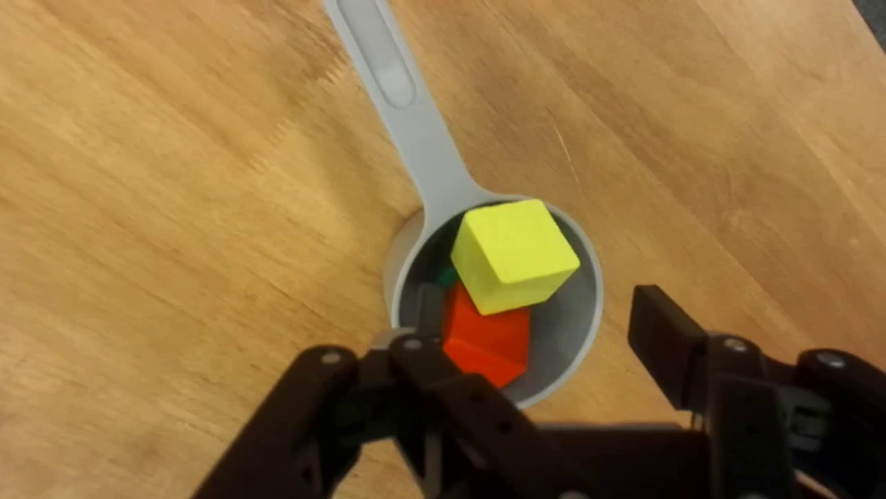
Query: Jaw opening for the yellow block at pixel column 515, row 258, in cm?
Result: About 4.1 centimeters
Query: what depth is the orange block at pixel column 484, row 338 at
Measure in cm.
Result: About 18.9 centimeters
Query: How long would a straight line from the orange block at pixel column 484, row 338 to the yellow block at pixel column 515, row 258 be, in cm?
Result: About 3.6 centimeters
